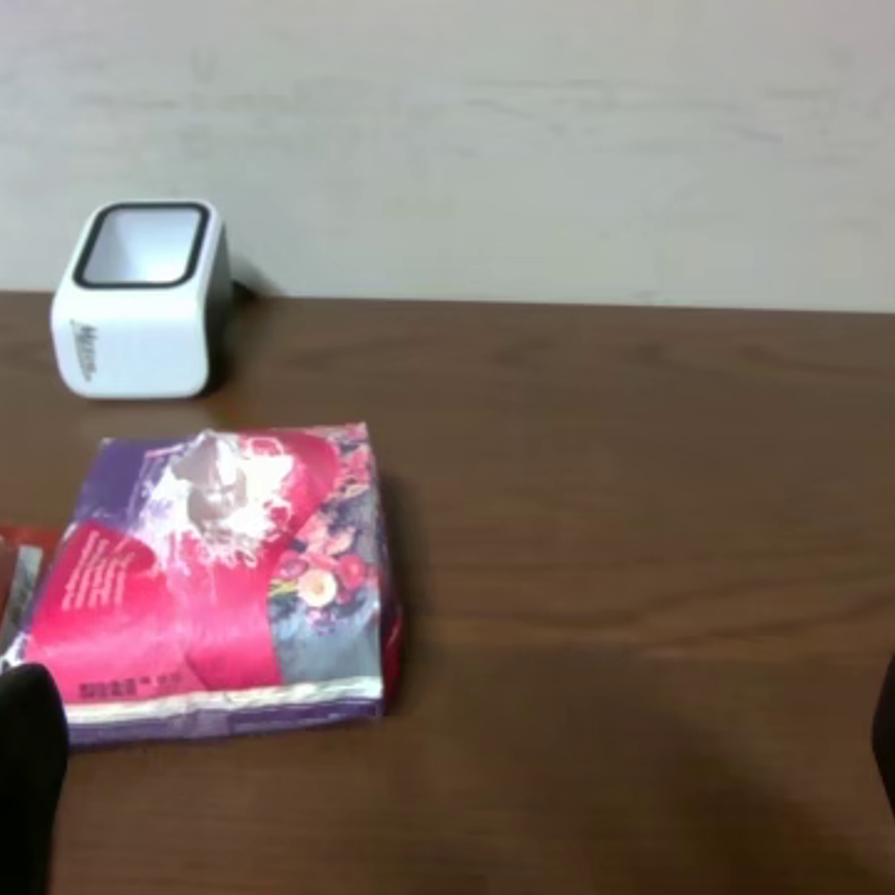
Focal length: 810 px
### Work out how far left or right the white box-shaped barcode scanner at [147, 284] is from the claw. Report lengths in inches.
From here, 7.1 inches left.

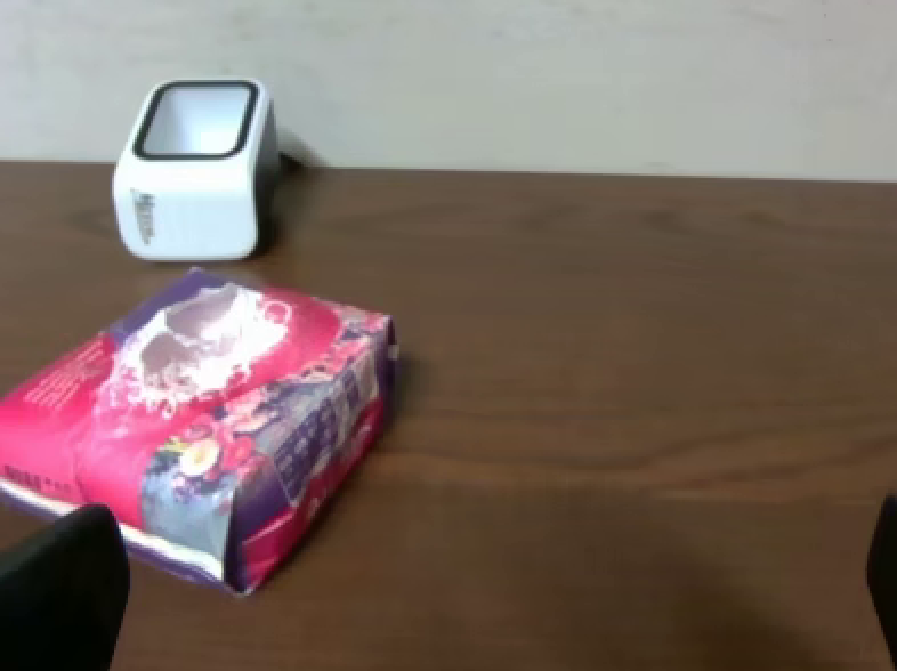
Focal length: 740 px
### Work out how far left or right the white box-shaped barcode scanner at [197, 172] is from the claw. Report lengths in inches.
From here, 7.0 inches left.

